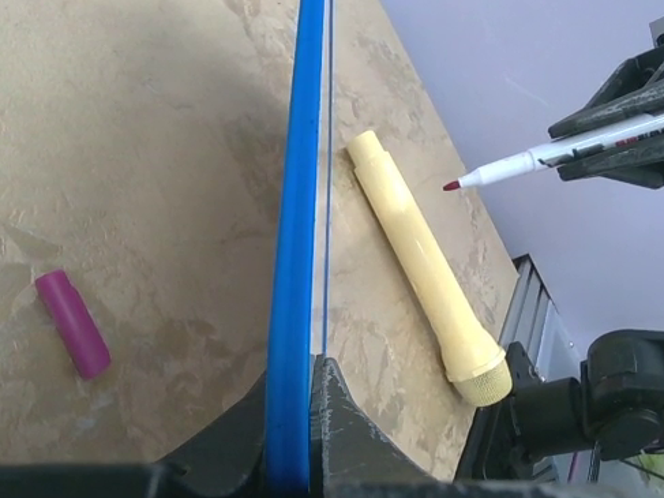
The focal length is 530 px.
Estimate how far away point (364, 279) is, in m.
0.38
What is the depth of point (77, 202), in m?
0.22
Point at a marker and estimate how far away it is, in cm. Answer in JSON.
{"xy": [622, 134], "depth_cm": 20.1}
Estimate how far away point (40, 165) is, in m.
0.21
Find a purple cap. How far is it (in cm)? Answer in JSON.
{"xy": [83, 340], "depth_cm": 19.6}
